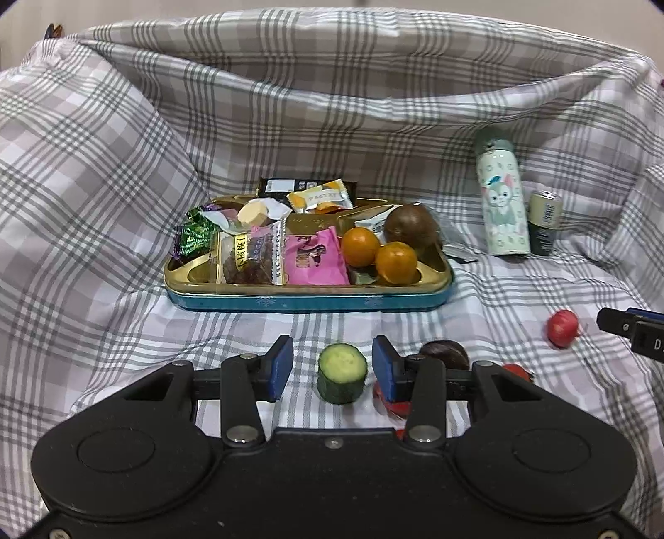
distance camera to the surface at x=138, y=312 = 26.4 centimeters.
the surface at x=94, y=345 depth (from camera) = 22.4 centimeters.
further back: the surface at x=454, y=231 or the surface at x=526, y=410 = The surface at x=454, y=231.
